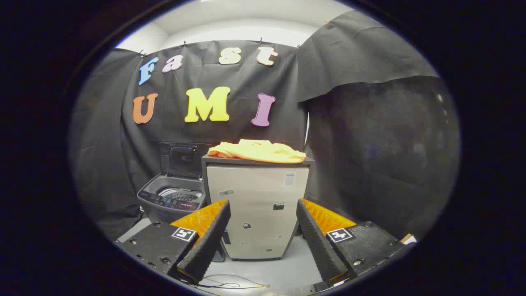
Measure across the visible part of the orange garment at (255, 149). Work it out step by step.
Real size ~ 32.7 cm
Opposite edges: (216, 146), (305, 155)
Apparent size = sqrt((305 - 216)**2 + (155 - 146)**2) = 89 px
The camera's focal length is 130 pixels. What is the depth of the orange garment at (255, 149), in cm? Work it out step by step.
Depth = focal length * real size / apparent size = 130 * 32.7 / 89 = 47.8 cm
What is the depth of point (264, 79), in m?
0.935
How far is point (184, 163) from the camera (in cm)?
64.8
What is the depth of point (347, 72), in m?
0.421
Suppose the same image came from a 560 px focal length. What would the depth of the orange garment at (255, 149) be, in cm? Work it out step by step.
Depth = focal length * real size / apparent size = 560 * 32.7 / 89 = 205.8 cm
